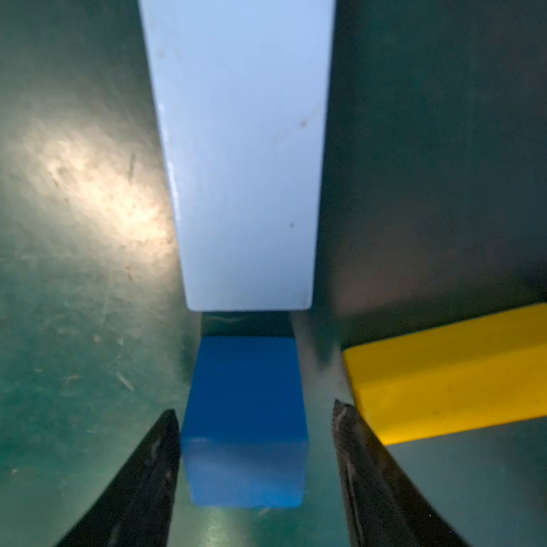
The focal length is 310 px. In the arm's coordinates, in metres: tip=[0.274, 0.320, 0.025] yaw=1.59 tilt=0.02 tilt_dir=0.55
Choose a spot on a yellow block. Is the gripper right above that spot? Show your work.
Yellow block: pixel (463, 373)
Going straight down, the gripper lands at: (265, 444)
Offset right in the picture ≈ 0.052 m
Offset up in the picture ≈ 0.028 m
Picture right, in the arm's axes = (cos(yaw), sin(yaw)) = (cos(1.59), sin(1.59)) = (-0.019, 1.000)
Picture up, in the arm's axes = (-sin(yaw), cos(yaw)) = (-1.000, -0.019)
Move = offset right · picture right + offset up · picture up = 0.052 · (-0.019, 1.000) + 0.028 · (-1.000, -0.019) = (-0.029, 0.051) m
New position = tip + move = (0.274, 0.320) + (-0.029, 0.051) = (0.245, 0.371) m
Distance to move = √((-0.029)² + 0.051²) = 0.059 m
Lined up (within 0.02 m)? 0.059 ≥ 0.02, so no
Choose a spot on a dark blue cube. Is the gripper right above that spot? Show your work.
Dark blue cube: pixel (243, 417)
Going straight down, the gripper lands at: (265, 444)
Offset right in the picture ≈ -0.007 m
Offset up in the picture ≈ 0.024 m
Picture right, in the arm's axes = (cos(yaw), sin(yaw)) = (cos(1.59), sin(1.59)) = (-0.019, 1.000)
Picture up, in the arm's axes = (-sin(yaw), cos(yaw)) = (-1.000, -0.019)
Move = offset right · picture right + offset up · picture up = -0.007 · (-0.019, 1.000) + 0.024 · (-1.000, -0.019) = (-0.024, -0.007) m
New position = tip + move = (0.274, 0.320) + (-0.024, -0.007) = (0.250, 0.313) m
Distance to move = √((-0.024)² + (-0.007)²) = 0.025 m
Lined up (within 0.02 m)? 0.025 ≥ 0.02, so no
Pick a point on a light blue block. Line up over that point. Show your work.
Light blue block: pixel (240, 156)
Going straight down, the gripper lands at: (265, 444)
Offset right in the picture ≈ -0.006 m
Offset up in the picture ≈ 0.079 m
Picture right, in the arm's axes = (cos(yaw), sin(yaw)) = (cos(1.59), sin(1.59)) = (-0.019, 1.000)
Picture up, in the arm's axes = (-sin(yaw), cos(yaw)) = (-1.000, -0.019)
Move = offset right · picture right + offset up · picture up = -0.006 · (-0.019, 1.000) + 0.079 · (-1.000, -0.019) = (-0.079, -0.008) m
New position = tip + move = (0.274, 0.320) + (-0.079, -0.008) = (0.195, 0.312) m
Distance to move = √((-0.079)² + (-0.008)²) = 0.079 m
Lined up before moving (within 0.02 m)? 0.079 ≥ 0.02, so no
